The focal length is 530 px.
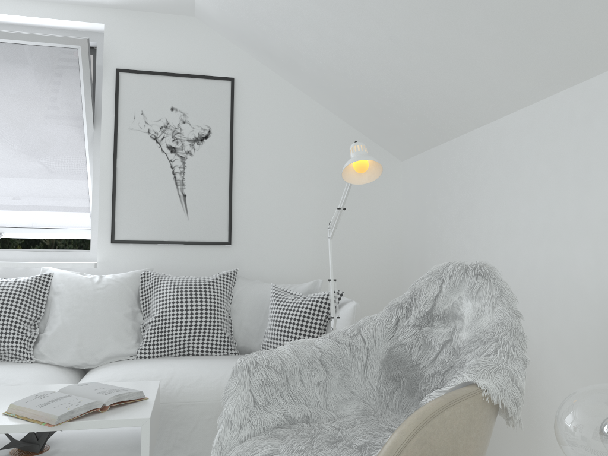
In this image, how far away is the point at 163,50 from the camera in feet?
10.8

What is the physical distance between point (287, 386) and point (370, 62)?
1.71 meters

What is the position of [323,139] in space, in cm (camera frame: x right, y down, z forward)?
(13, -59, 349)

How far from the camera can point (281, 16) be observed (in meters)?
2.73

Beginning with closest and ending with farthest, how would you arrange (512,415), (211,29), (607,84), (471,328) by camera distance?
(512,415) → (471,328) → (607,84) → (211,29)

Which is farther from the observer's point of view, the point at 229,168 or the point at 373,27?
the point at 229,168

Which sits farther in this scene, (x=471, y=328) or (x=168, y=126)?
(x=168, y=126)

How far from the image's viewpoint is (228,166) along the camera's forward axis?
3342mm

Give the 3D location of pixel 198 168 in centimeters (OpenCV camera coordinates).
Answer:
(-66, -37, 330)

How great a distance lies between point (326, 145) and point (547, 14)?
1.88m

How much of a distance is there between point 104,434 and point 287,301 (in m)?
1.09

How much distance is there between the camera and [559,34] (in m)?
1.77

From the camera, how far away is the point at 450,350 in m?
1.61

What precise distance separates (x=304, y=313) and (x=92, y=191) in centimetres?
167

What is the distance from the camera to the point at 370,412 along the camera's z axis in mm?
1654

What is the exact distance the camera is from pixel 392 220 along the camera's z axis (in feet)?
11.7

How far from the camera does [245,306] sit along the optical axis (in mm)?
2842

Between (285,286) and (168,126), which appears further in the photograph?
(168,126)

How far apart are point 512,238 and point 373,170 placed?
888 mm

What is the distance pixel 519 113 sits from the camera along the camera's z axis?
2290 mm

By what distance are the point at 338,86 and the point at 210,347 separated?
164 centimetres

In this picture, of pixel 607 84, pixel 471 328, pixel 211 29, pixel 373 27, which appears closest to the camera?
pixel 471 328

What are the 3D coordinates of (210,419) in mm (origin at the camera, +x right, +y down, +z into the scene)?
(-392, 803, 2209)
